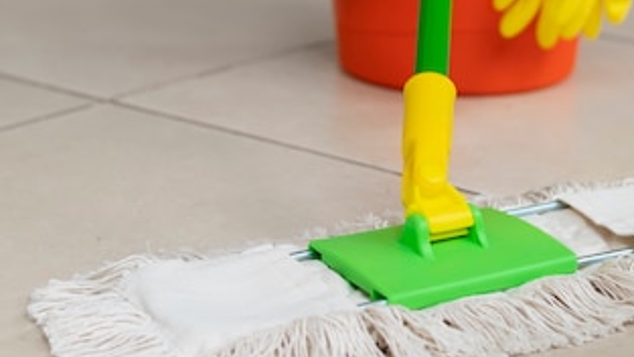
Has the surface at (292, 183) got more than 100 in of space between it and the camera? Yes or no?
no
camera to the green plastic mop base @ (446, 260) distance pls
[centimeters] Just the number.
180.4
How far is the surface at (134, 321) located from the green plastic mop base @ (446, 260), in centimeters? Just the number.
21.8
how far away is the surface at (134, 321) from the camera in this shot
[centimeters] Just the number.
173.0
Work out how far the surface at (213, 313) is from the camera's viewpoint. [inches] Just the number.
68.4
